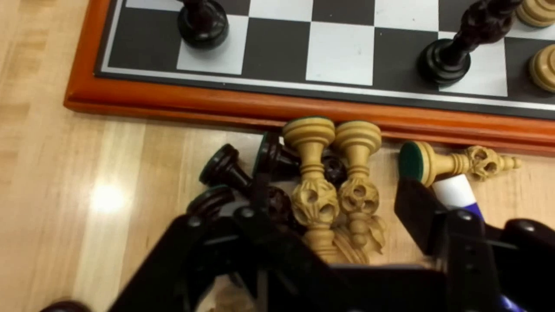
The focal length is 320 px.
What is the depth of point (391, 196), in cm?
19.5
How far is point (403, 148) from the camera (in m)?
0.191
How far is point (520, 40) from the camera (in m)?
0.195
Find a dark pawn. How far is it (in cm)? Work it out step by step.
Location: (203, 24)
Edge pixels: (177, 24), (228, 24)
Size in pixels = 228 - 177 = 51 px
Physical size ≈ 2.9 cm
Distance from the camera = focal length * physical size / size in pixels = 320 * 2.9 / 51 = 18.2 cm
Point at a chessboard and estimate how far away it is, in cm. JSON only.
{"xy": [315, 56], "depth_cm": 19.3}
